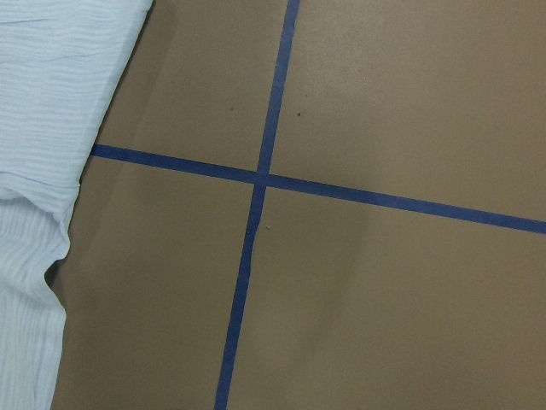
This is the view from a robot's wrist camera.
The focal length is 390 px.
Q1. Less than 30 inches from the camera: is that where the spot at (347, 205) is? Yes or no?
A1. Yes

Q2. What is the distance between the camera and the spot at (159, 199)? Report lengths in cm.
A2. It's roughly 31.1 centimeters from the lens.

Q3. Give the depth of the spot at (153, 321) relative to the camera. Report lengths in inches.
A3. About 12.0 inches.

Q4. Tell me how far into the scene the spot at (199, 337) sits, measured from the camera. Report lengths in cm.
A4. Maybe 30.6 centimeters.

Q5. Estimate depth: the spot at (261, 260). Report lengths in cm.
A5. Somewhere near 31.1 centimeters.

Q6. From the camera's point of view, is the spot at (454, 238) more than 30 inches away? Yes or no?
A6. No

